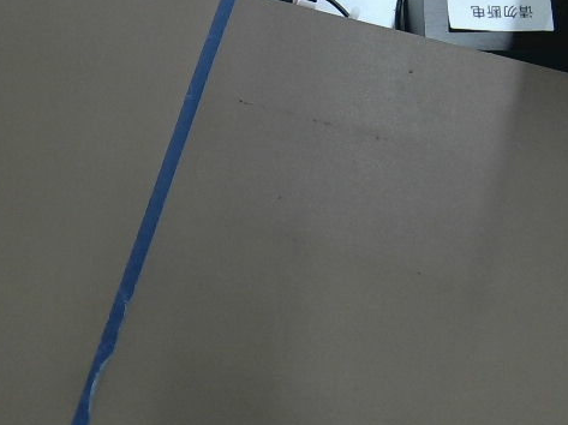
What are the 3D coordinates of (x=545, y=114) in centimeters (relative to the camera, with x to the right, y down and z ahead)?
(17.8, -6.6, 37.1)

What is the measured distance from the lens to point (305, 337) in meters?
0.348

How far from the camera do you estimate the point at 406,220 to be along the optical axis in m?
0.360

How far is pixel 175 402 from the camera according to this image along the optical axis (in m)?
0.342

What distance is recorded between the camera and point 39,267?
0.356 metres

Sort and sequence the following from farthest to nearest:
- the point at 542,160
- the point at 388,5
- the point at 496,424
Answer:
the point at 388,5 > the point at 542,160 > the point at 496,424

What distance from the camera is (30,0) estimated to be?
38.6 cm

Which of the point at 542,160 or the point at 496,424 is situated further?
the point at 542,160

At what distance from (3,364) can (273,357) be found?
165 mm

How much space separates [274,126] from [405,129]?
3.46 inches

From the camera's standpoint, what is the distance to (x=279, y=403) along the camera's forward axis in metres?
0.342

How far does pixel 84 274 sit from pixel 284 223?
13.0 centimetres

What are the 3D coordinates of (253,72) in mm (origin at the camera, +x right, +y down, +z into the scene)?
(-21, -96, 376)

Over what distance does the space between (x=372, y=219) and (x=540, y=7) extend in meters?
0.221

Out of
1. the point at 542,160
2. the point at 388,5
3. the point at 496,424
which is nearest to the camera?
the point at 496,424

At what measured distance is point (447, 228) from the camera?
1.178ft

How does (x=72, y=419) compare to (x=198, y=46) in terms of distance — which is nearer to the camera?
(x=72, y=419)

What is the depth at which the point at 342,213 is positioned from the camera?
1.183 ft

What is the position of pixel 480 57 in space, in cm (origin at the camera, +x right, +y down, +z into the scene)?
(13.6, -10.8, 37.8)

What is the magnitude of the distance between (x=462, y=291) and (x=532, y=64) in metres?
0.165

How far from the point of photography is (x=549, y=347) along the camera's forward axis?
34.7 cm

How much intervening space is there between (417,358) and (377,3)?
31.3 centimetres

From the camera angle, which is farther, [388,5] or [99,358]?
[388,5]
